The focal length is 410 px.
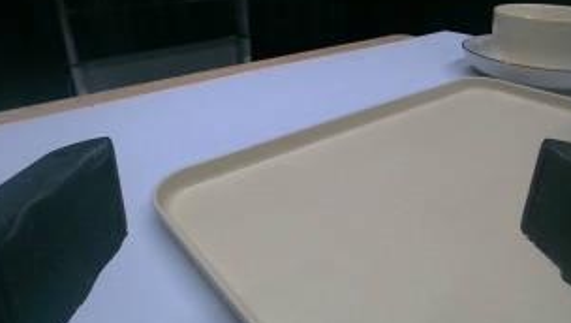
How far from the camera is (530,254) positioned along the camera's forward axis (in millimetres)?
208

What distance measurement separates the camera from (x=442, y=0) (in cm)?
105.4

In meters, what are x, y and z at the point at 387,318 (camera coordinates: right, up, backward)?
(0.045, -0.068, -0.174)

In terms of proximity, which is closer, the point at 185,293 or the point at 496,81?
the point at 185,293

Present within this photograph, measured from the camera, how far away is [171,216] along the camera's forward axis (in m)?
0.241

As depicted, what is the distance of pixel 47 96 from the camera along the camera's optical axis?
1521mm

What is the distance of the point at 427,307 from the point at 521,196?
12.5 cm

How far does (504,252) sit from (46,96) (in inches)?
65.83

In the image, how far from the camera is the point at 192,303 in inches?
7.26

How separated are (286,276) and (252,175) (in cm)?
9.8

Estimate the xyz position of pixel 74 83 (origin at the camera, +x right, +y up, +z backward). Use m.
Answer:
(-0.783, 0.289, -1.524)

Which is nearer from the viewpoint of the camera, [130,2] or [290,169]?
[290,169]

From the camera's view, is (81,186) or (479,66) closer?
(81,186)

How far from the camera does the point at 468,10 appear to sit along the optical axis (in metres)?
0.983

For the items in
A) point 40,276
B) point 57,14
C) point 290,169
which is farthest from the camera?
point 57,14

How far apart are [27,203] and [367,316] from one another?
5.83 inches

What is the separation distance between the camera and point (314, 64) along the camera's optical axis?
54.2cm

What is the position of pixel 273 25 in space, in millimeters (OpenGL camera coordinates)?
(-45, 517, -1552)

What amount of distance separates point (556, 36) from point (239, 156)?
14.48 inches

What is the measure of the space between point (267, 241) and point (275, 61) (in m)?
0.423

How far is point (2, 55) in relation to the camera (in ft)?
4.594

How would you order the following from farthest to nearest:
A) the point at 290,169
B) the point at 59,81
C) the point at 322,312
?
the point at 59,81
the point at 290,169
the point at 322,312

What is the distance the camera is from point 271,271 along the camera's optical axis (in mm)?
201
